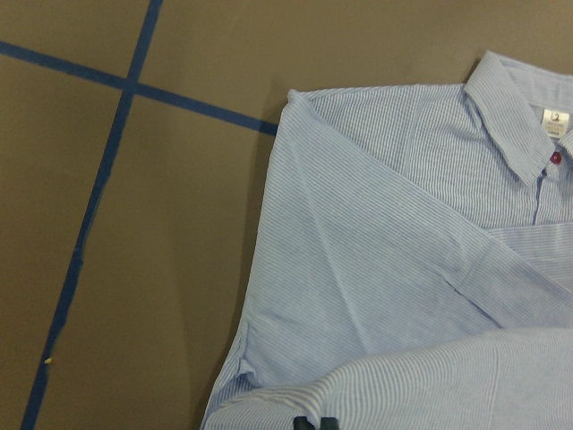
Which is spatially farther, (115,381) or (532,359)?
(115,381)

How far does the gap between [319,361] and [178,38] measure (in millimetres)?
291

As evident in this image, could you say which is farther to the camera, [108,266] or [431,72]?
[431,72]

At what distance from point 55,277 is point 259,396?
0.627ft

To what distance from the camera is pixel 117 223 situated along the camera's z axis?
332mm

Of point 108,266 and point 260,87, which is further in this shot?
point 260,87

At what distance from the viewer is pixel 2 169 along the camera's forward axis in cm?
32.0

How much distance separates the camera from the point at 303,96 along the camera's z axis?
0.353 meters

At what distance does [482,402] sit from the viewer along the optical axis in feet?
0.905

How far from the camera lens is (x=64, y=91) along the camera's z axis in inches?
12.95

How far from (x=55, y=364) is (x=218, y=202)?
0.176 metres

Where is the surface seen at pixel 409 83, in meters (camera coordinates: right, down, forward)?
(0.109, -0.119, 0.370)

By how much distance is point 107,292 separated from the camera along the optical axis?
12.93 inches

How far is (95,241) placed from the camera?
0.328 meters

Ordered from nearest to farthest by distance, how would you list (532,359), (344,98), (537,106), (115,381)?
(532,359) < (115,381) < (344,98) < (537,106)

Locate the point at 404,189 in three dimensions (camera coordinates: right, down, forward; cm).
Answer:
(10.3, -2.4, 36.4)

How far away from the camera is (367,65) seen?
365mm

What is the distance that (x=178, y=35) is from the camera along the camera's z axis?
1.124 feet

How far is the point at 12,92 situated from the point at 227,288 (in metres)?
0.227

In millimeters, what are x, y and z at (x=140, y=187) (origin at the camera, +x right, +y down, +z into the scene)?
(-118, -24, 336)

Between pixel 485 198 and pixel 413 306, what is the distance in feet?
0.387

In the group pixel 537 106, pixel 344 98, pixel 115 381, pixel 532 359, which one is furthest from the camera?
pixel 537 106

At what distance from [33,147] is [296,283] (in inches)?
9.24
